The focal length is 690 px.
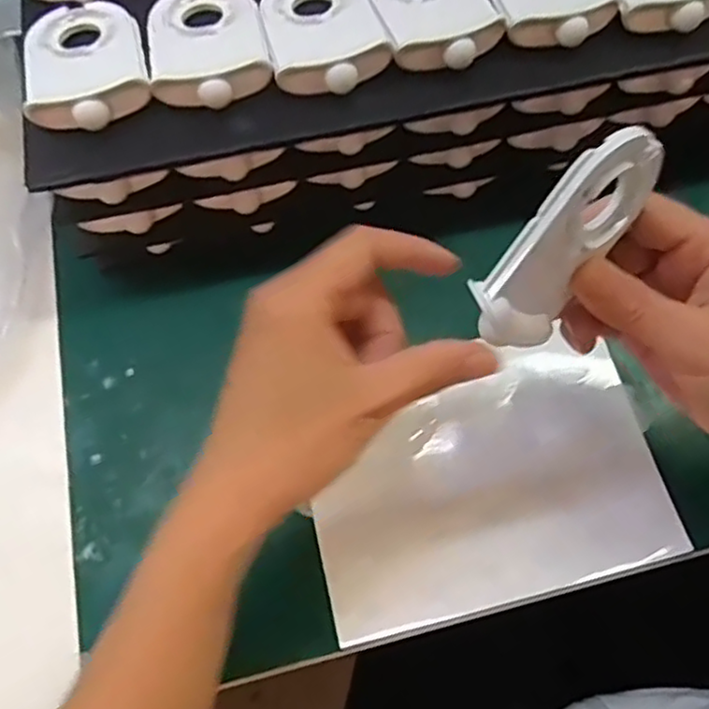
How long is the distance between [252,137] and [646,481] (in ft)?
0.849

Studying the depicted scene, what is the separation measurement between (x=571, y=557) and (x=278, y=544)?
0.144m

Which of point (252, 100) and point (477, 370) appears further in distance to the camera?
point (252, 100)

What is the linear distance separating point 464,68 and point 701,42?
0.439 ft

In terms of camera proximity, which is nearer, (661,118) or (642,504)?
(642,504)

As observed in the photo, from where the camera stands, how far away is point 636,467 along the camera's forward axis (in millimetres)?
339

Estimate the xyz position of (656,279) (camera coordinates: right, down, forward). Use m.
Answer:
(0.126, -0.031, 0.278)

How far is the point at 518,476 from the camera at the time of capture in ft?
1.118

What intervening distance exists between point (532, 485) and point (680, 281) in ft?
0.412

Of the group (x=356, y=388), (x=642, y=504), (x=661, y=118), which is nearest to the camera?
(x=356, y=388)

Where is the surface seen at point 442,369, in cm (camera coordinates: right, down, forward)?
(3.3, 0.6, 25.0)

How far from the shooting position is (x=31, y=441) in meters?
0.380

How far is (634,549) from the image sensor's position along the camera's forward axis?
1.053 feet

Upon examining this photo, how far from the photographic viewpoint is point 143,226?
38.0 centimetres

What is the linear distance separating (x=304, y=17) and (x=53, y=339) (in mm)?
222

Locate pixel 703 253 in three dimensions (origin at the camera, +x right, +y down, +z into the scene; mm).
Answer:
(136, -39, 259)

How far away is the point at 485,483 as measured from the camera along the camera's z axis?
0.342m

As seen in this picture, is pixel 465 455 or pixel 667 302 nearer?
pixel 667 302

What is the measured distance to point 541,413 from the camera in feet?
1.150

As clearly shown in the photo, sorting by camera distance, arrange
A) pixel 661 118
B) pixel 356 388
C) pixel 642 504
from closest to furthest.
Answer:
pixel 356 388
pixel 642 504
pixel 661 118

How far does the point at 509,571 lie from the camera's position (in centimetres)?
32.4

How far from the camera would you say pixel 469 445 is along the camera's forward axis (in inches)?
13.68

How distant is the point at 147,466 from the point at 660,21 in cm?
34.7
